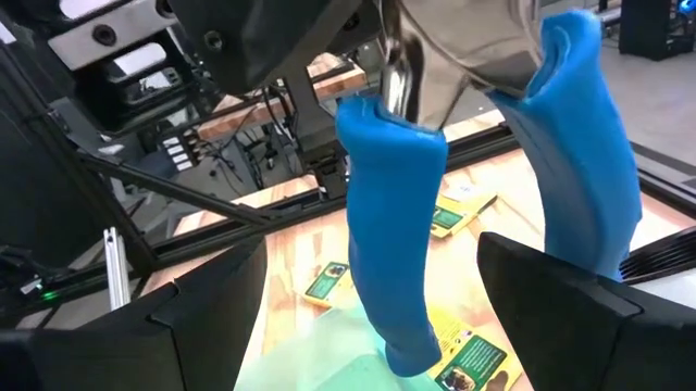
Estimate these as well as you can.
- farther of point 310,99 and point 27,267: point 27,267
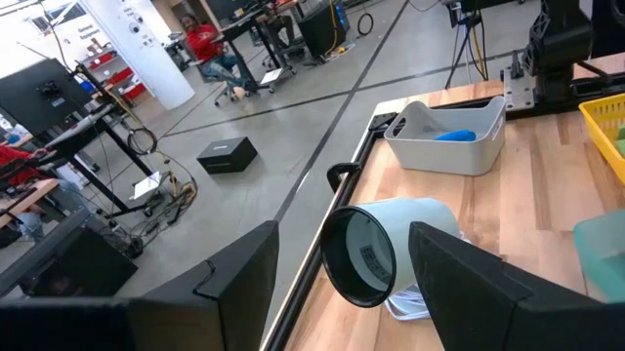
- farther of point 514,98 and point 254,185: point 254,185
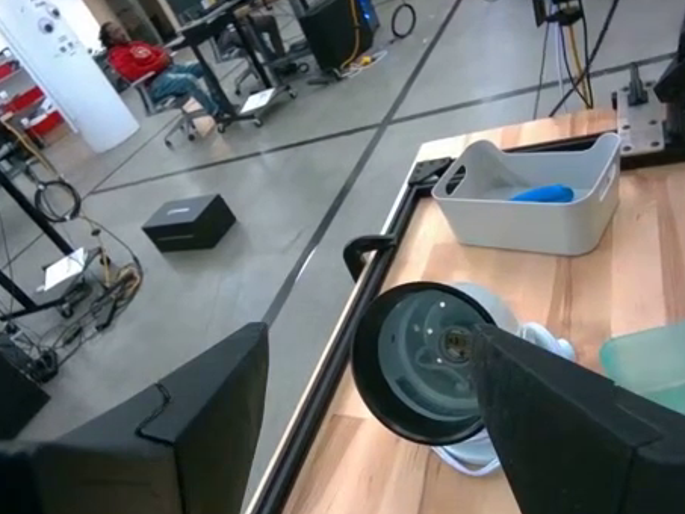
- farther of point 409,70 and point 431,218: point 409,70
